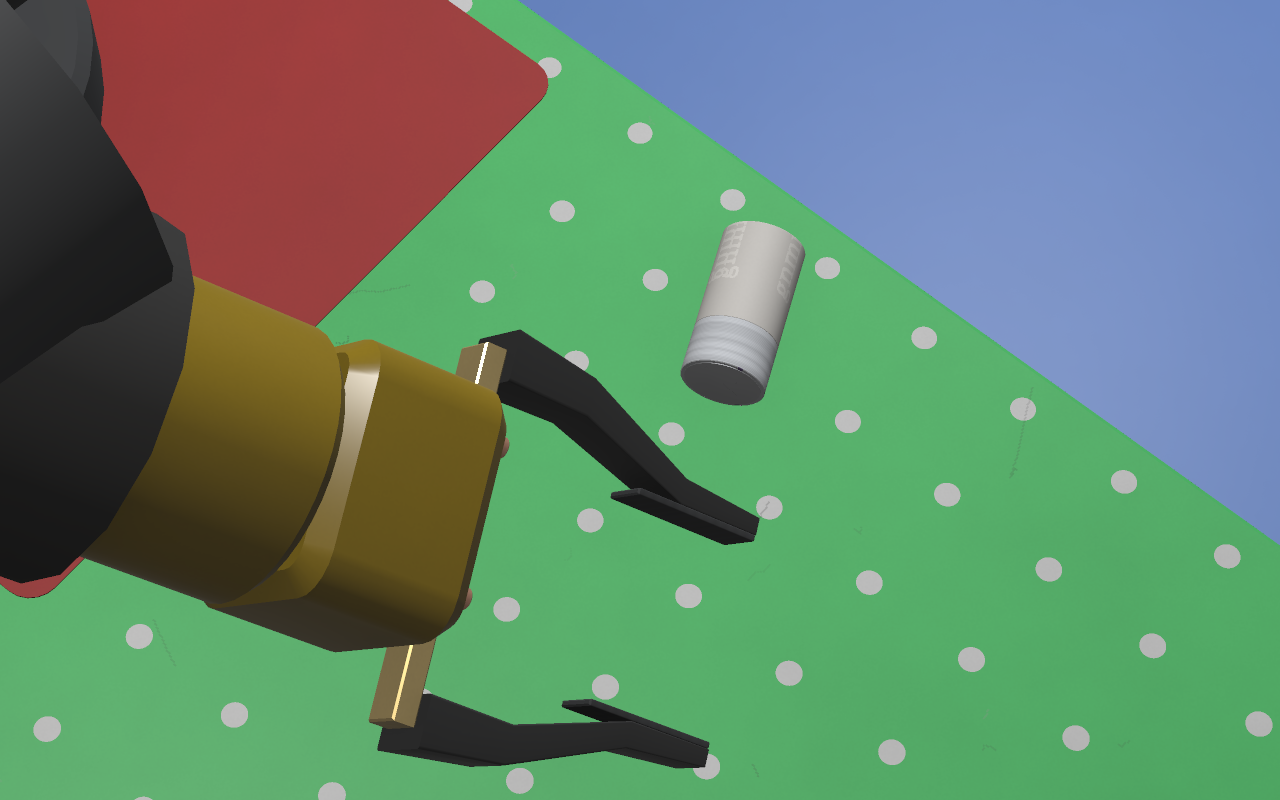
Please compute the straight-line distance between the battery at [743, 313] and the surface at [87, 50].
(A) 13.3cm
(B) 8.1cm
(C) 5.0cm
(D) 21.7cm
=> D
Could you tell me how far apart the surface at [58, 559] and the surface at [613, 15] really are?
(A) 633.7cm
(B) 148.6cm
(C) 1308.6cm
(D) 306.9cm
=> B
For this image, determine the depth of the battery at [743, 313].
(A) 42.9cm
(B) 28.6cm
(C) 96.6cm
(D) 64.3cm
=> C
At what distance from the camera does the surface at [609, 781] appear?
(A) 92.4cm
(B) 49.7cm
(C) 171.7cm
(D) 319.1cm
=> A
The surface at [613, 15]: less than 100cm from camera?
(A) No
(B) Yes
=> A
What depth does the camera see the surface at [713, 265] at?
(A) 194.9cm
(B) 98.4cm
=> B
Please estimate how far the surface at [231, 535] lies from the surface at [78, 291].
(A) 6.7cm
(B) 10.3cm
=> A
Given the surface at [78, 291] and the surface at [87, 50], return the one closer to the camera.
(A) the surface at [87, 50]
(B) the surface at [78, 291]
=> B
